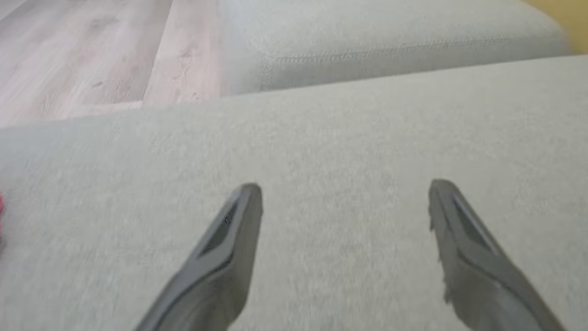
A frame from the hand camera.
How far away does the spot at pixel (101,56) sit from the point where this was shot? around 157.0 cm
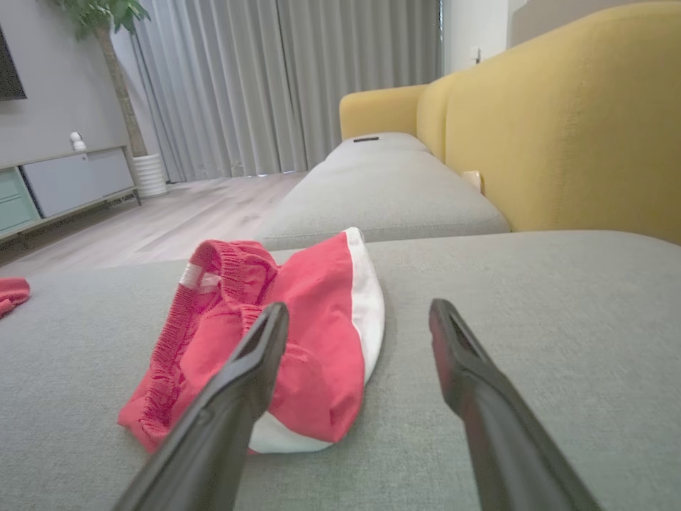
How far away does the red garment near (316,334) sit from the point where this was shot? around 26.1 cm
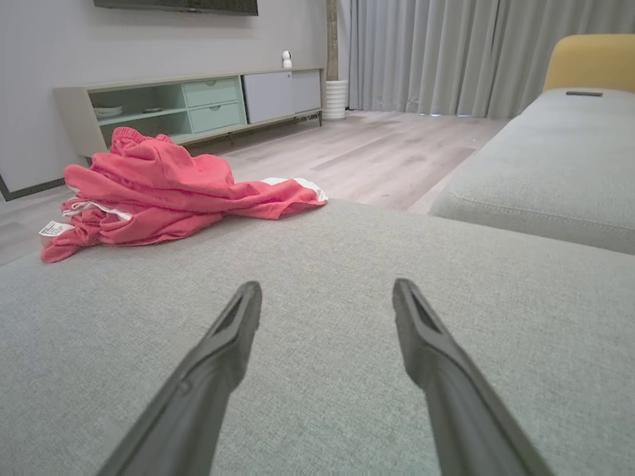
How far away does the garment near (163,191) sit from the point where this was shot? around 37.8 cm
